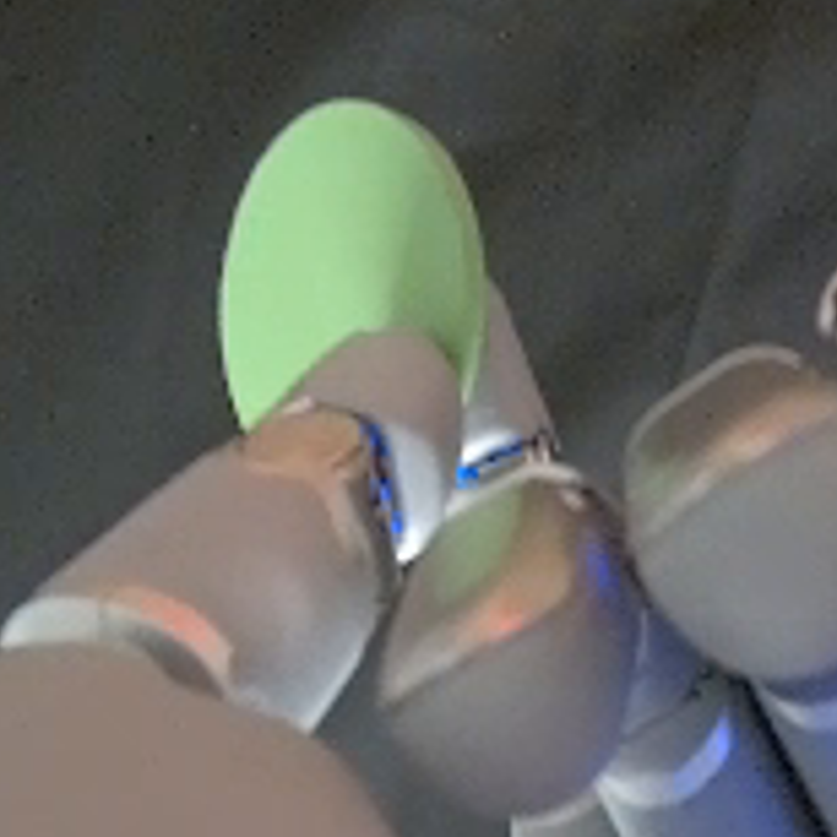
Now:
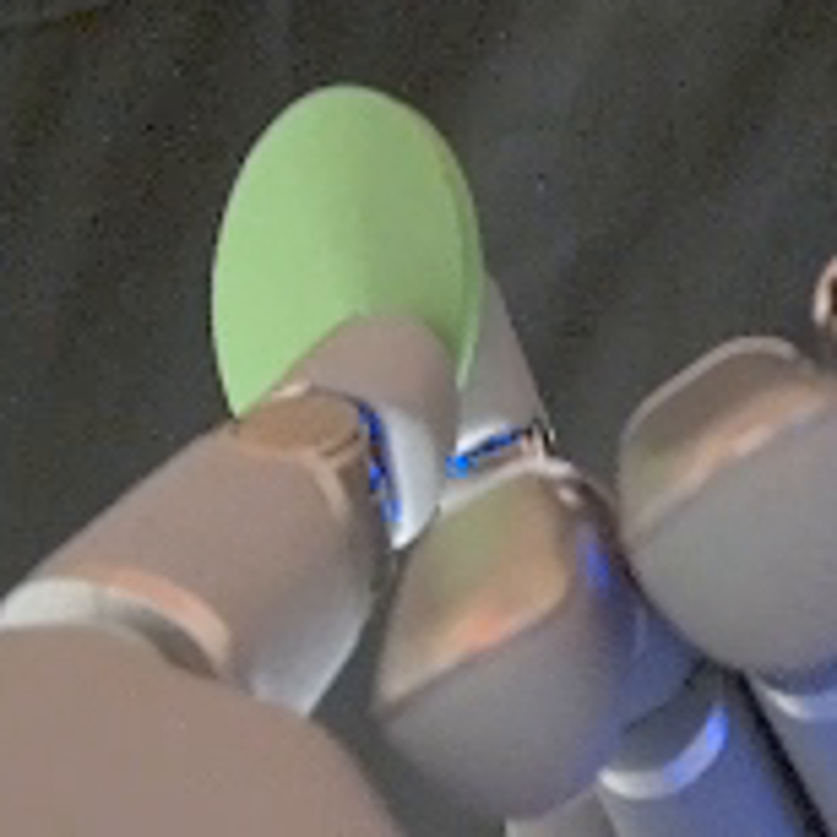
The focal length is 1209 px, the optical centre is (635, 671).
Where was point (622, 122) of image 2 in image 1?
[546, 48]
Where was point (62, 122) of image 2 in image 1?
out of view
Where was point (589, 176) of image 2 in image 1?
[504, 85]
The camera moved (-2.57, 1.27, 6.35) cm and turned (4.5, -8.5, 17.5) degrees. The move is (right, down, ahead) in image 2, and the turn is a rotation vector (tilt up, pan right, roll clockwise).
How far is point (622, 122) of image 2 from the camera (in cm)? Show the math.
Same point in image 1: (546, 48)
Lens distortion: small, but non-square pixels can throw off triangulation
Depth ≈ 58.2 cm
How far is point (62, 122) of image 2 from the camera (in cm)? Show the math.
Same point in image 1: out of view, so can't triangulate
Depth ≈ 71.3 cm
